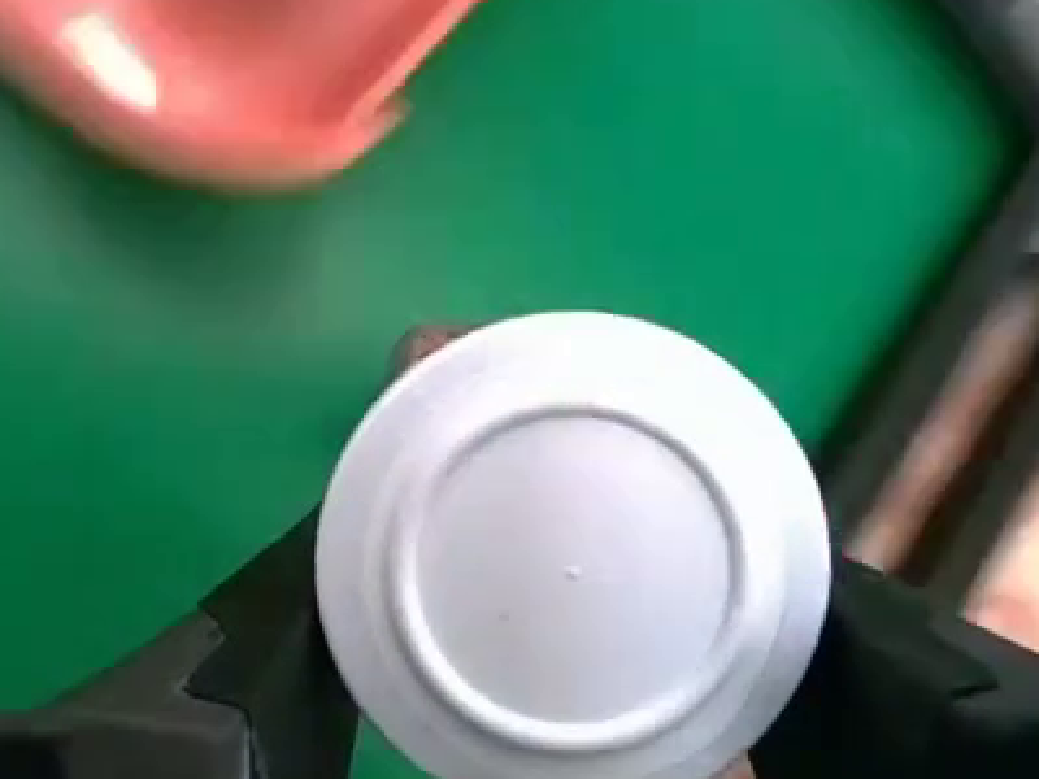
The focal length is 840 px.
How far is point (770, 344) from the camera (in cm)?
27.0
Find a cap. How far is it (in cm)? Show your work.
Location: (396, 411)
Edge pixels: (355, 429), (785, 697)
Size in the image = sqrt((785 - 355)**2 + (697 - 429)**2) = 507 px
Actual size ~ 4.5 cm
Distance from the camera = focal length * actual size / size in the image = 840 * 4.5 / 507 = 7.5 cm
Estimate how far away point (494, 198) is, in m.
0.231
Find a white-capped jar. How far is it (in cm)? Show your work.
Location: (572, 556)
Edge pixels: (335, 475), (810, 653)
Size in the image = sqrt((810 - 335)**2 + (653 - 475)**2) = 507 px
Actual size ~ 4.5 cm
Distance from the camera = focal length * actual size / size in the image = 840 * 4.5 / 507 = 7.5 cm
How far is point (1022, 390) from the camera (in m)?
0.304
